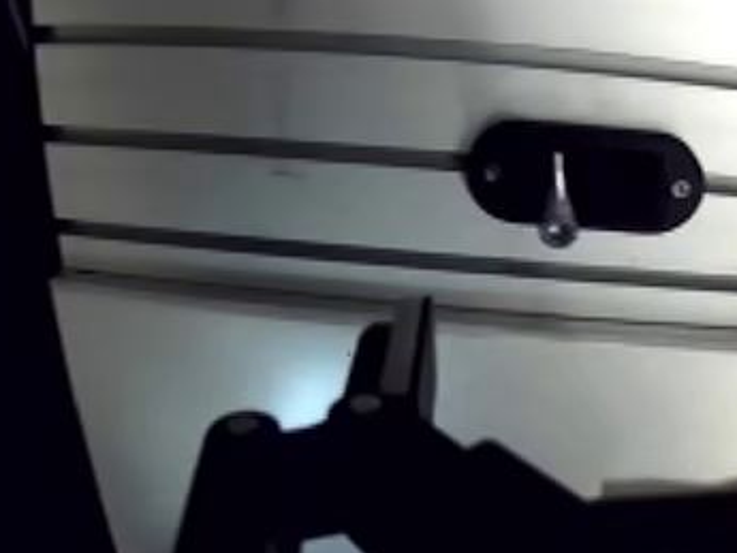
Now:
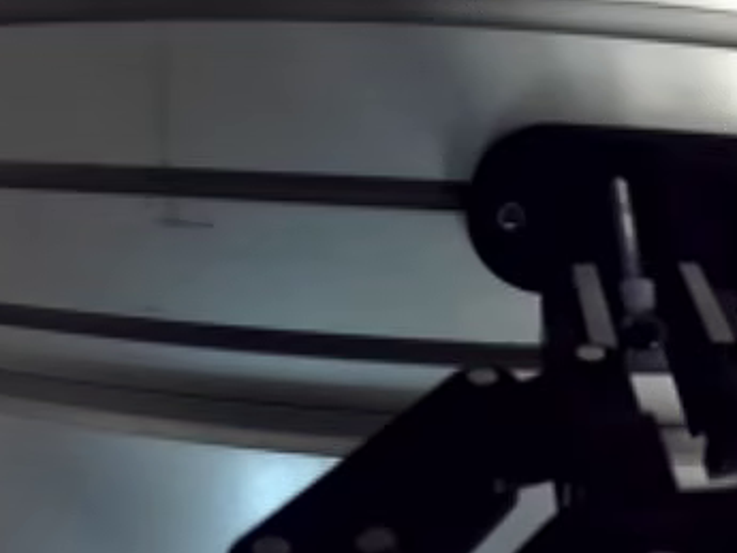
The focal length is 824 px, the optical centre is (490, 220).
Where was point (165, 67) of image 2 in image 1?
[284, 77]
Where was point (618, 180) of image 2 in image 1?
[556, 153]
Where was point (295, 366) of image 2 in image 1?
[353, 270]
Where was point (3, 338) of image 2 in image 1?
[146, 253]
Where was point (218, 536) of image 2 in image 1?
[289, 394]
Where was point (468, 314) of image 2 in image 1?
[465, 237]
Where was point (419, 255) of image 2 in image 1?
[436, 198]
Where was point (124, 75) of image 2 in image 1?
[257, 81]
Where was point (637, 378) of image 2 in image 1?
[573, 285]
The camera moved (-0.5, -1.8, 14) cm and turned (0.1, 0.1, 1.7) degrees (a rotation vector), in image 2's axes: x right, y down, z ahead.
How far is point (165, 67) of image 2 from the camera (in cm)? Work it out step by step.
Match in image 1: (284, 77)
Lens distortion: too large to triangulate
Depth: about 20.0 cm
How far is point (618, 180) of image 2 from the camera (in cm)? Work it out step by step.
Match in image 1: (556, 153)
Lens distortion: small
With the camera's turn undone = (556, 153) rotated by (-0.1, -0.1, -1.7) degrees = (553, 153)
Shift in x = 553 - 618 = -65 px
Pixels from centre = 553 - 490 = 63 px
Depth = (focal length * move right - pixels from centre * move ahead) / shift = (824 * (-0.5) - 63 * 14) / (-65) = (-412 - 882) / (-65) = -1294 / (-65) = 19.9 cm
